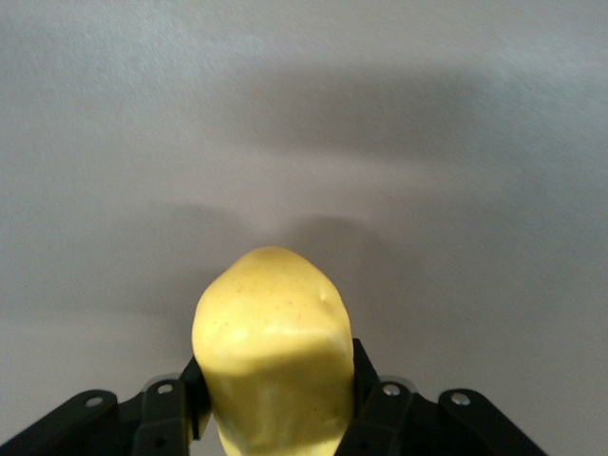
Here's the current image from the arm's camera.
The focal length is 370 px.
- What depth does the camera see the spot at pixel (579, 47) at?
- roughly 13.7 centimeters
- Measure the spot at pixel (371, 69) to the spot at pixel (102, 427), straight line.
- roughly 15.0 centimeters
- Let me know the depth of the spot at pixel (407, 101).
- roughly 14.7 centimeters
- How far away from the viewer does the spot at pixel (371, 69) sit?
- roughly 14.3 centimeters
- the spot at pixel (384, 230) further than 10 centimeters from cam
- yes
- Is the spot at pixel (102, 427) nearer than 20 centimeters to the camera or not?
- yes
